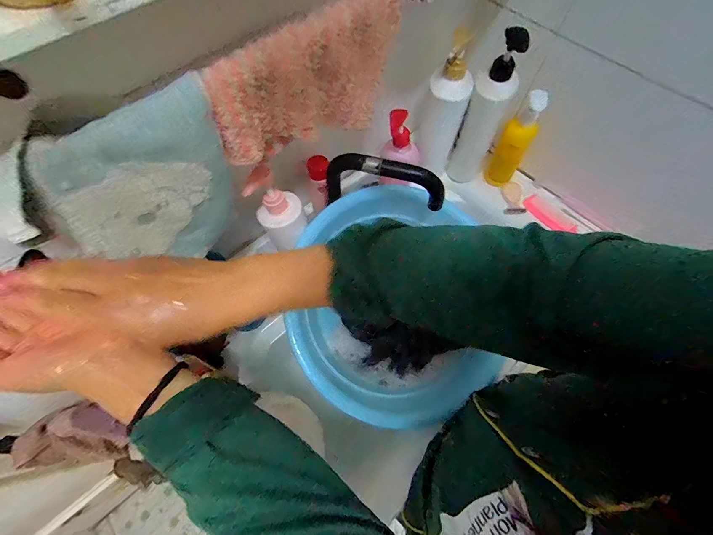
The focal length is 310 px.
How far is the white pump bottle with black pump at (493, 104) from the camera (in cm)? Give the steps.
Endpoints: (524, 27), (452, 180)
Actual size ≈ 31.4 cm
Size in the image = √((524 - 452)² + (180 - 27)²) = 169 px
Distance = focal length × actual size / size in the image = 310 × 31.4 / 169 = 57.6 cm
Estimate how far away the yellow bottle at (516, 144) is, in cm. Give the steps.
Endpoints: (544, 90), (490, 185)
Actual size ≈ 20.8 cm
Size in the image = √((544 - 490)² + (185 - 90)²) = 109 px
Distance = focal length × actual size / size in the image = 310 × 20.8 / 109 = 59.2 cm
